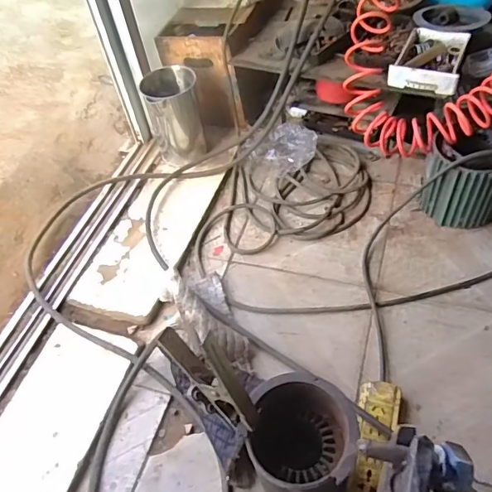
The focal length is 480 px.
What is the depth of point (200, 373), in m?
0.56
